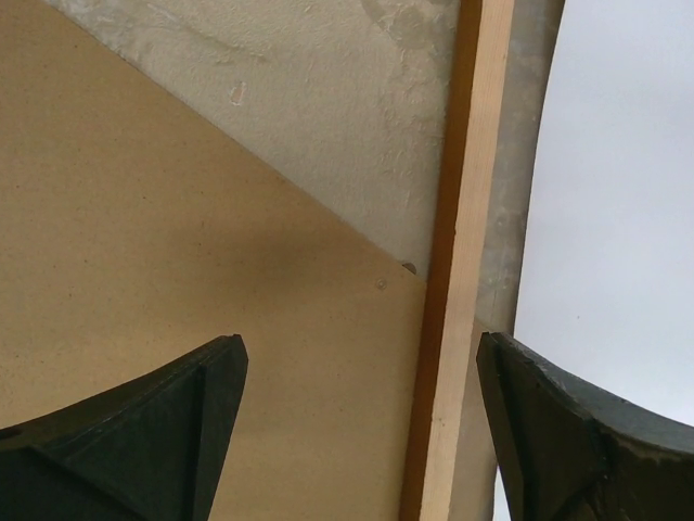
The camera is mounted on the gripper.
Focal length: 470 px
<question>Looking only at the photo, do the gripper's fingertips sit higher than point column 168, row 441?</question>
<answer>Yes.</answer>
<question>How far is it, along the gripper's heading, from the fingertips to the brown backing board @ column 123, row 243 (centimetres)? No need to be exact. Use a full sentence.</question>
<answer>Along the tool axis, the brown backing board @ column 123, row 243 sits beyond the tool tip by 4 cm.</answer>
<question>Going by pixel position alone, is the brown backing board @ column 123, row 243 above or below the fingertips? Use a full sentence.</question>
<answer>The brown backing board @ column 123, row 243 appears above the fingertips in the 2D image.</answer>
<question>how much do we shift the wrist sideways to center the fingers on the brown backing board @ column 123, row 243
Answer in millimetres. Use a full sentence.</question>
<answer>The horizontal offset in the image from the tool tip to the brown backing board @ column 123, row 243 is 91 mm left.</answer>
